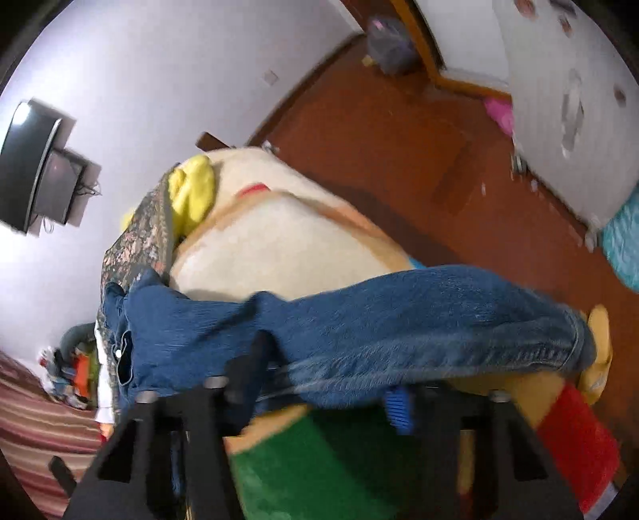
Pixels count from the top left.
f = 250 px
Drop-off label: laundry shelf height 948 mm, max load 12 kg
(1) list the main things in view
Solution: denim garment, blankets, wall screen, white cabinet, gripper jaws
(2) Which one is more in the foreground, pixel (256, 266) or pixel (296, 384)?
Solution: Pixel (296, 384).
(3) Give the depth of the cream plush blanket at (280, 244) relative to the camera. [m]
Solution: 0.197m.
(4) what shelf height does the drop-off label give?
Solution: 948 mm
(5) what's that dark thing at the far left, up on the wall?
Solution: It's a black flat screen, looks like a TV.
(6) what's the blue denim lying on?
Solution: It's lying on top of the multicoloured blankets.
